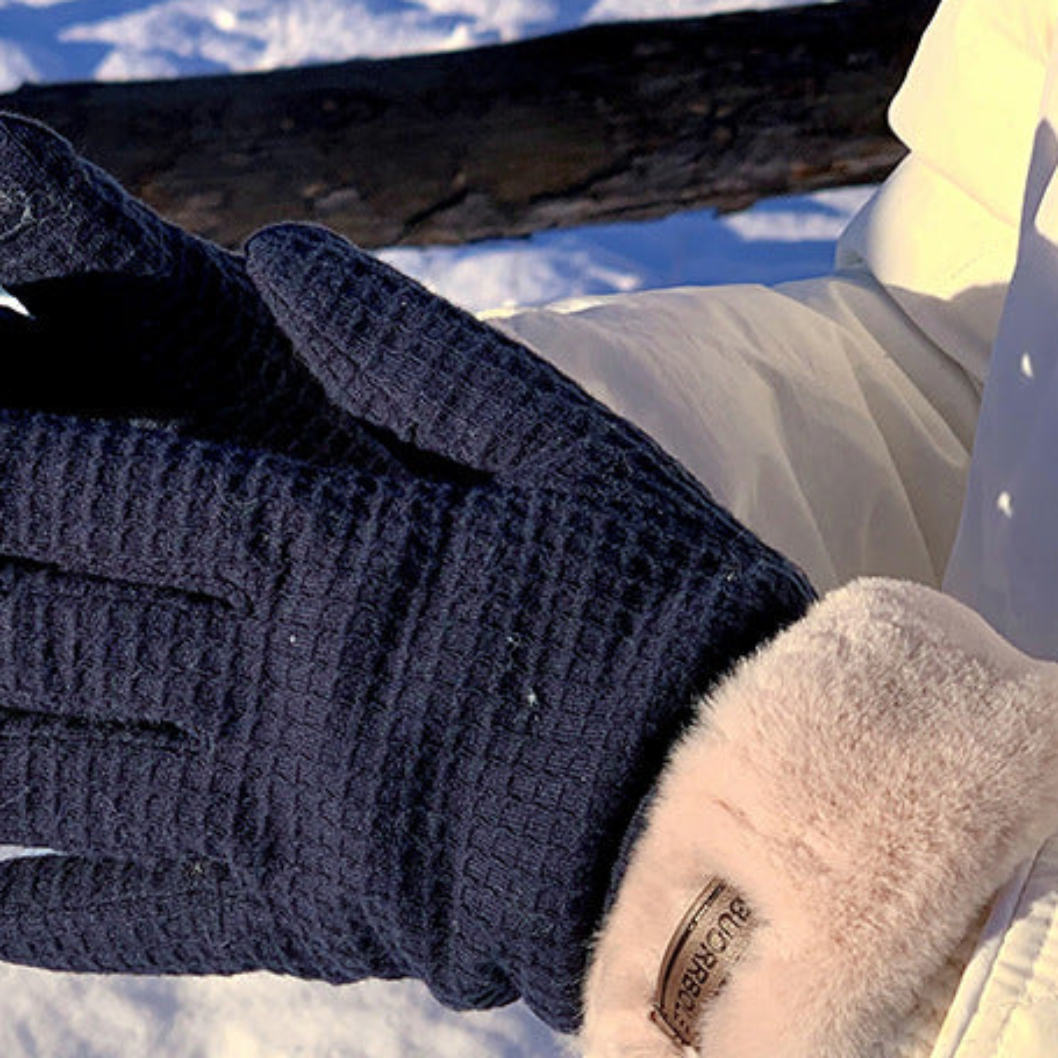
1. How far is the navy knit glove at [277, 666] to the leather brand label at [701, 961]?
9.0 cm.
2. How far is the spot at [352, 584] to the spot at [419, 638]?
1.5 cm.
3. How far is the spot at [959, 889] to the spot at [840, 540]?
17.5 cm.
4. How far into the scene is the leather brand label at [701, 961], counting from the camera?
41.7 cm.
